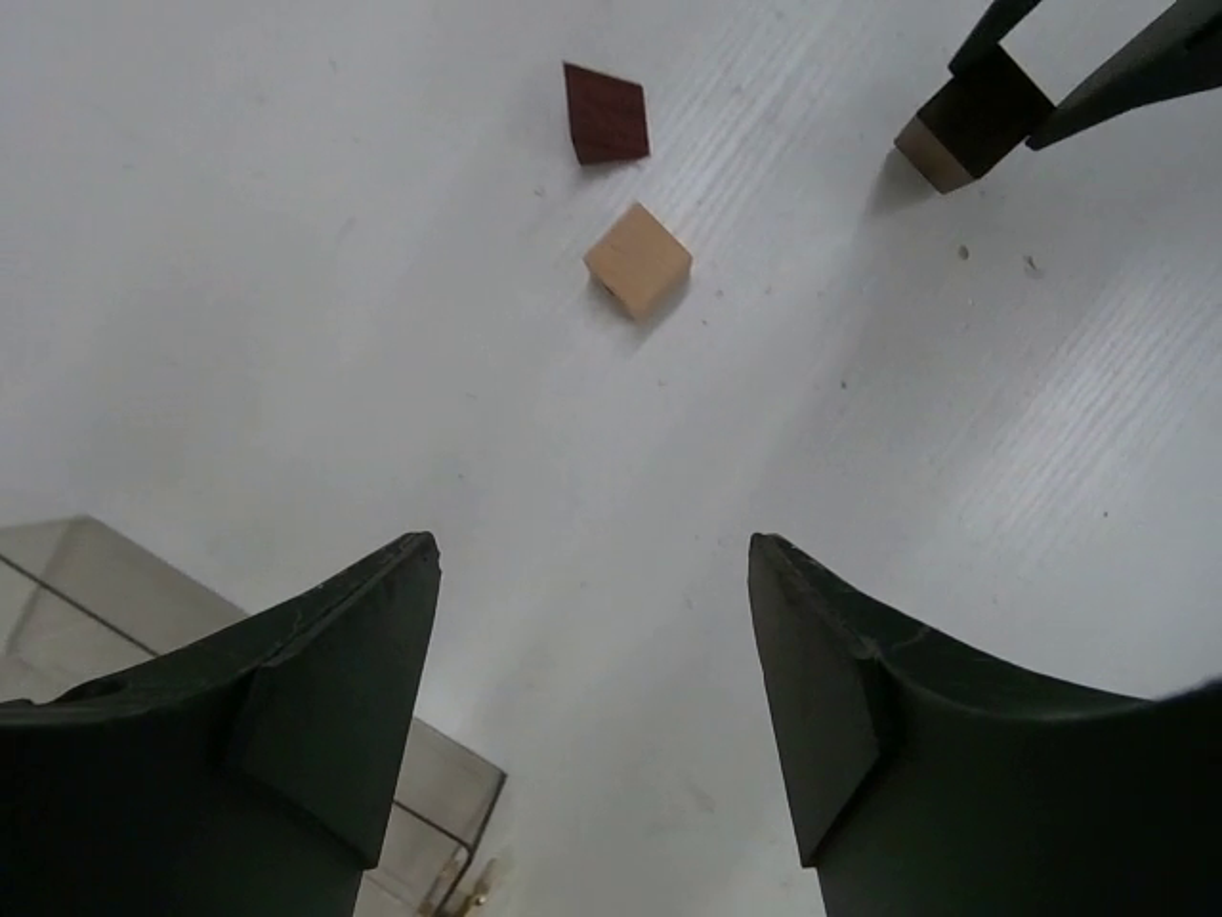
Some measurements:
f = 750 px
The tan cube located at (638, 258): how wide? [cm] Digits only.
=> 3.2
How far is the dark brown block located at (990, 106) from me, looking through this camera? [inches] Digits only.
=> 9.1
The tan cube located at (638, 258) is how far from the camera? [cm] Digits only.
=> 27.7
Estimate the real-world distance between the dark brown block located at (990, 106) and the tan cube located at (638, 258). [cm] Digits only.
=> 12.3
